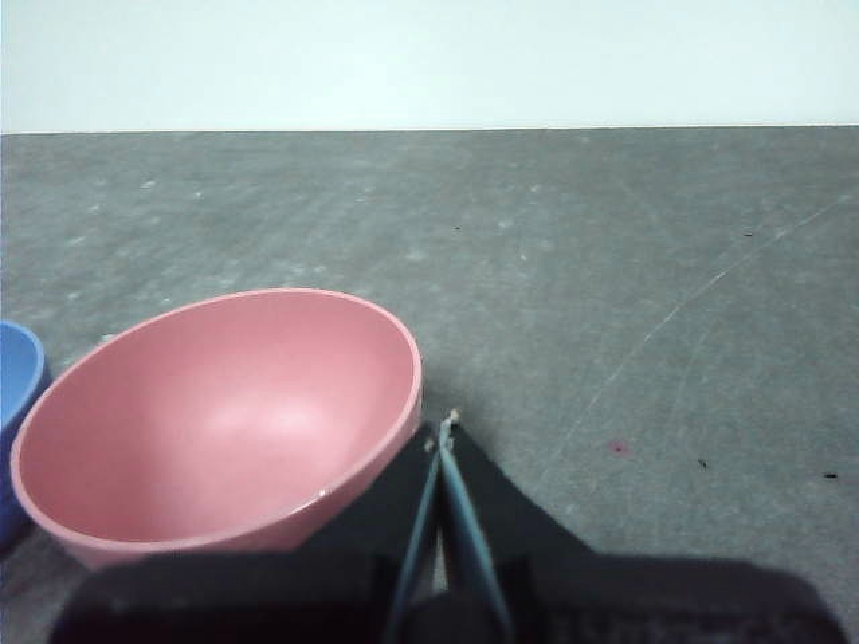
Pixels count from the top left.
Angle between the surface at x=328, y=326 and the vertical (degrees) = 15
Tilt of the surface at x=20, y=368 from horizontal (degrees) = 71
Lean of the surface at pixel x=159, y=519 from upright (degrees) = 43
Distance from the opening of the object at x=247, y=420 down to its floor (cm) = 7.4
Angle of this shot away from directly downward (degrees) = 57
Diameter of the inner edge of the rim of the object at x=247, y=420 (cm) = 14.7
